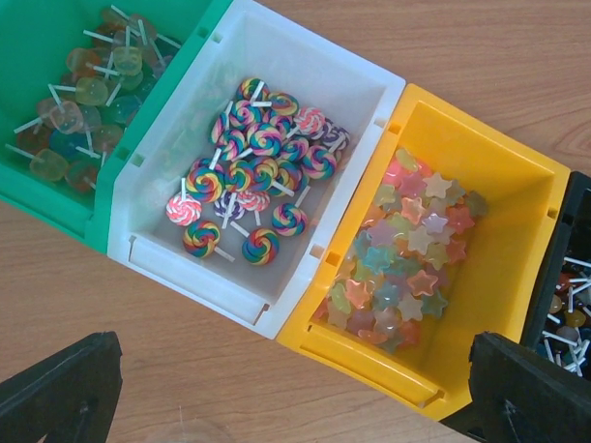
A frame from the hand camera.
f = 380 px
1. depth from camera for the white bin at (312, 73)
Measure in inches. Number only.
10.1
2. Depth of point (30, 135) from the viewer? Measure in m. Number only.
0.267
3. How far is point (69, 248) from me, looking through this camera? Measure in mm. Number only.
268
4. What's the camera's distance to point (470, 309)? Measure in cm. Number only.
25.4
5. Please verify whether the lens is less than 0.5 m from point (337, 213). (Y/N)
Y
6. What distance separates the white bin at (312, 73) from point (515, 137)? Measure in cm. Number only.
19.7
